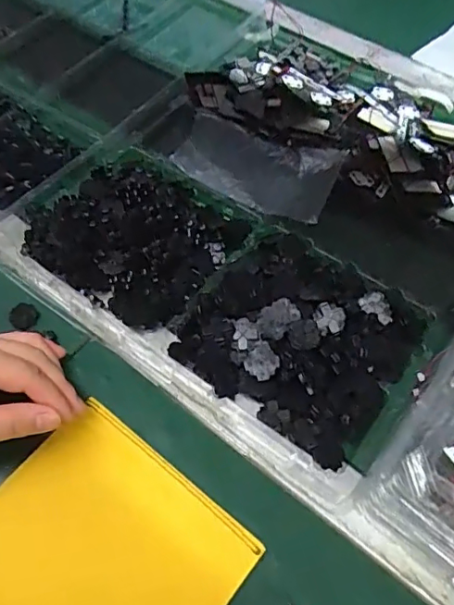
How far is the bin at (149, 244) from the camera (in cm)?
45.1
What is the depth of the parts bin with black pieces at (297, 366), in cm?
39.7
